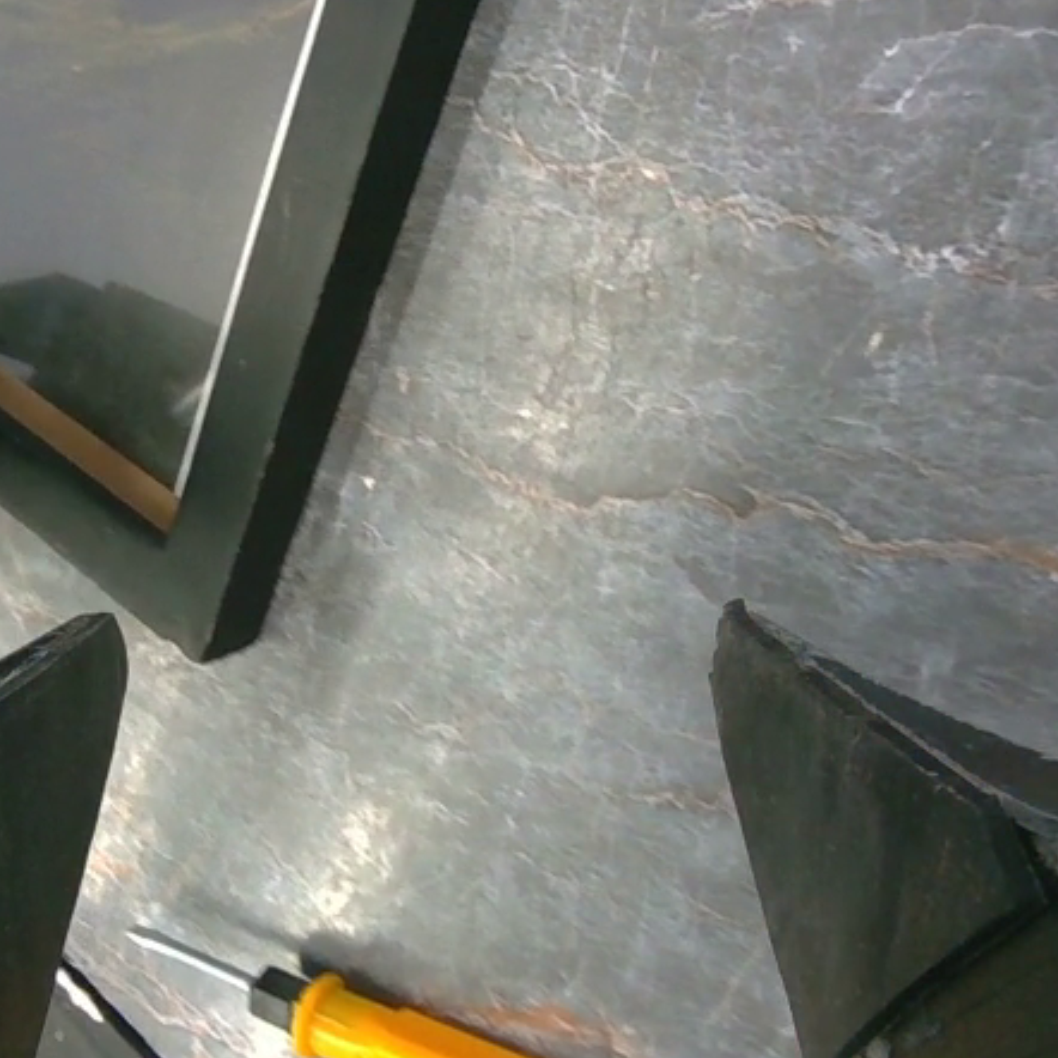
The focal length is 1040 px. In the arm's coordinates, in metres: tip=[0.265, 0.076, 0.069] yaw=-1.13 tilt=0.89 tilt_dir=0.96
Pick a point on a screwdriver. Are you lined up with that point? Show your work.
Screwdriver: at (357, 1042)
Spot straight below the gripper: (588, 561)
Gap right in the picture ≈ -0.049 m
Gap up in the picture ≈ -0.115 m
Picture right, in the arm's axes = (cos(yaw), sin(yaw)) = (cos(-1.13), sin(-1.13)) = (0.427, -0.904)
Picture up, in the arm's axes = (-sin(yaw), cos(yaw)) = (0.904, 0.427)
Move = gap right × picture right + gap up × picture up = -0.049 × (0.427, -0.904) + (-0.115) × (0.904, 0.427) = (-0.125, -0.005) m
Target = tip + move = (0.265, 0.076) + (-0.125, -0.005) = (0.140, 0.071) m
Length of the move = √((-0.125)² + (-0.005)²) = 0.125 m
Lined up (within 0.02 m)? 0.125 ≥ 0.02, so no
